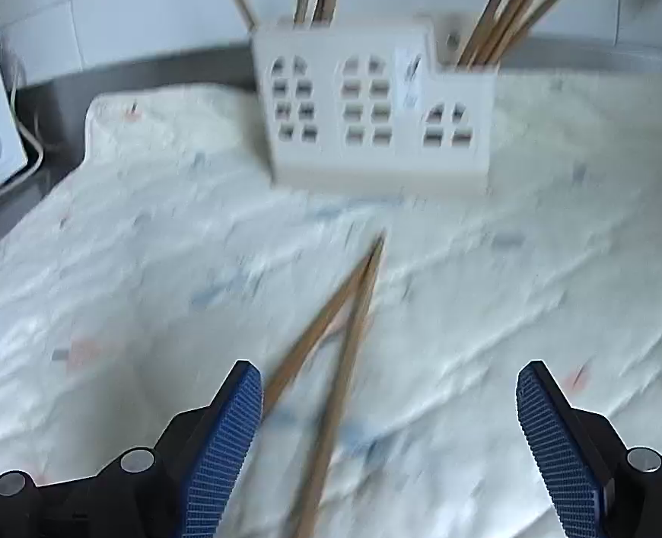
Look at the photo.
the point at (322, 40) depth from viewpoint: 0.32 meters.
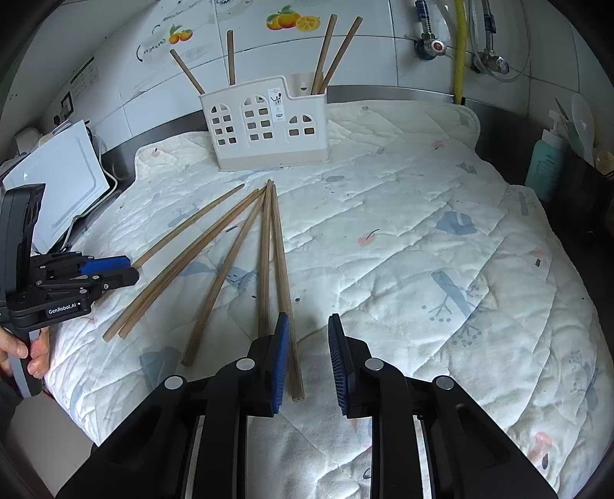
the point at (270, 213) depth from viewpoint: 0.24 meters.
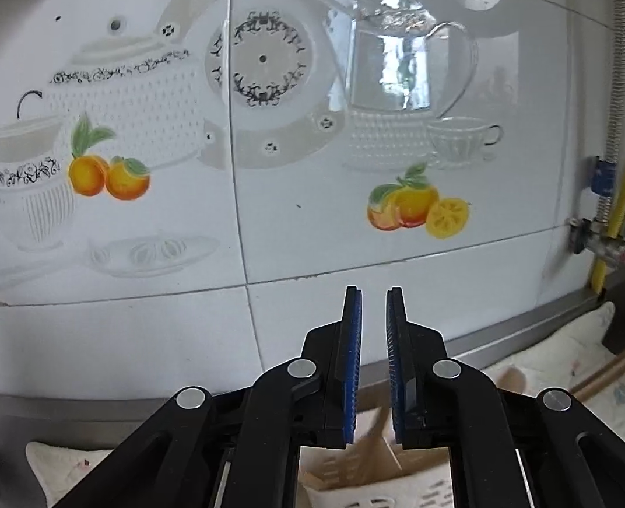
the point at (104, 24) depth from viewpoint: 0.18 meters.
